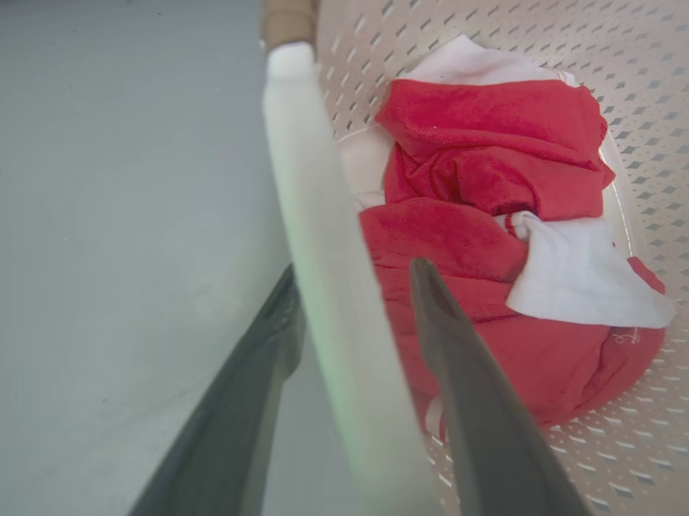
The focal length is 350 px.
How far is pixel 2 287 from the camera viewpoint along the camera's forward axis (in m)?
0.22

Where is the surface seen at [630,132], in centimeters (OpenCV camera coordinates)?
(23.4, -10.2, 26.2)

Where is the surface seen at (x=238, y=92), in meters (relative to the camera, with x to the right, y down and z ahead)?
(-0.071, -0.112, 0.237)

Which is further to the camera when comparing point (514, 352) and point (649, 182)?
point (649, 182)

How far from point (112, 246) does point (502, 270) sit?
0.787ft

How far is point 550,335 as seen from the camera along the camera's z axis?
19.7 cm

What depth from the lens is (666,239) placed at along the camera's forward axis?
0.25m

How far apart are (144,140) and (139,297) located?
0.329 ft

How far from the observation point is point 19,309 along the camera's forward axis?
218 millimetres

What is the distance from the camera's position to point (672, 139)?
0.24 meters

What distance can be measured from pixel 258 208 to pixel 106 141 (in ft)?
0.34

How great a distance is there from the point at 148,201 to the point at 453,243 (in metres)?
0.19

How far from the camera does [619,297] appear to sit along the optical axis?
0.20 m

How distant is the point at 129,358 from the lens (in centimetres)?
22.6

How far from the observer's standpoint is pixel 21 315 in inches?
8.60

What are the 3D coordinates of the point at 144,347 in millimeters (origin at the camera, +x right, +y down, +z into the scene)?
(-124, 56, 228)

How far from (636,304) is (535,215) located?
0.08 m

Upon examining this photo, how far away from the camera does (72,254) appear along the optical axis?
22.4 cm

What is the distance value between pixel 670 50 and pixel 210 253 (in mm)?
345
